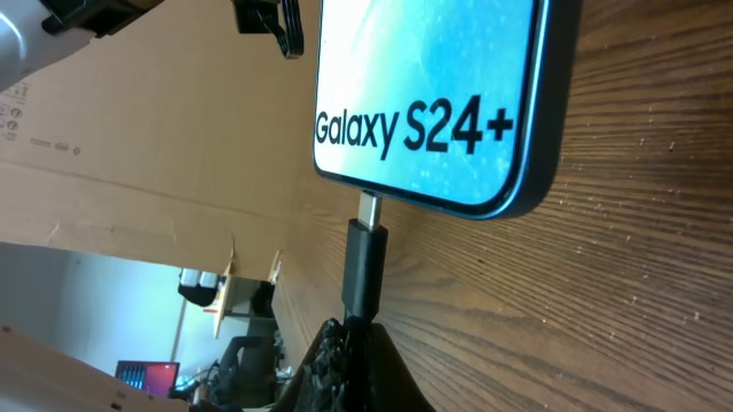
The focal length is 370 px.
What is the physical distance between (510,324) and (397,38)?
193 mm

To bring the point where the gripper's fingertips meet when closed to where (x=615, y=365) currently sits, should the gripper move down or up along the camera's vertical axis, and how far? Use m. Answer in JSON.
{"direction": "down", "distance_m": 0.034}

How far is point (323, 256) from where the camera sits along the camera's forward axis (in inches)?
22.63

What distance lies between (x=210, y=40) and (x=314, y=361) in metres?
0.859

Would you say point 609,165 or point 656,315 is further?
point 609,165

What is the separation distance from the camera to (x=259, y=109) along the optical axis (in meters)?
0.829

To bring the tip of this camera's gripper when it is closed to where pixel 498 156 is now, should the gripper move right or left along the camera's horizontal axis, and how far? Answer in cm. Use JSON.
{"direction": "right", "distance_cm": 1.9}

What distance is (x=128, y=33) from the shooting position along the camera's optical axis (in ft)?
2.372

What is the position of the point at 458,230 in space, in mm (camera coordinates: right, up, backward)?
(71, -19, -277)

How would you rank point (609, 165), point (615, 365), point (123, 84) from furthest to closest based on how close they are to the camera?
1. point (123, 84)
2. point (609, 165)
3. point (615, 365)

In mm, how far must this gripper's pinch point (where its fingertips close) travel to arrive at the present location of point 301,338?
544

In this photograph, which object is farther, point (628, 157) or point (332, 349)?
point (628, 157)

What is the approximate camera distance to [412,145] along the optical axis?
6.6cm

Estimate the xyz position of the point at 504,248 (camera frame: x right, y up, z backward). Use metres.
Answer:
(0.088, -0.028, -0.231)

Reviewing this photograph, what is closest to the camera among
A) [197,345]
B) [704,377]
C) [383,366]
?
[383,366]

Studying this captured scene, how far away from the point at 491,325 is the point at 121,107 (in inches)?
31.39

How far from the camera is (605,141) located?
18.3 centimetres

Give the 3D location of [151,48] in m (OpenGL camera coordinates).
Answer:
(-0.425, 0.313, -0.740)

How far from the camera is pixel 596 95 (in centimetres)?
19.3

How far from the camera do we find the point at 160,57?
2.451 feet

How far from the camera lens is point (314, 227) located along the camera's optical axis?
661 millimetres

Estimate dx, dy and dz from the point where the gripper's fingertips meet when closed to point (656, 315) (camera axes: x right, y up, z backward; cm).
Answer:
(11.8, -1.0, -5.2)

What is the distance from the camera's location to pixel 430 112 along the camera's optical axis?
0.205ft

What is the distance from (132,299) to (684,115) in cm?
381.3

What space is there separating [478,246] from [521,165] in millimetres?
216

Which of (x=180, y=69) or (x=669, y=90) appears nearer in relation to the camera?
(x=669, y=90)

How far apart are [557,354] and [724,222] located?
91 millimetres
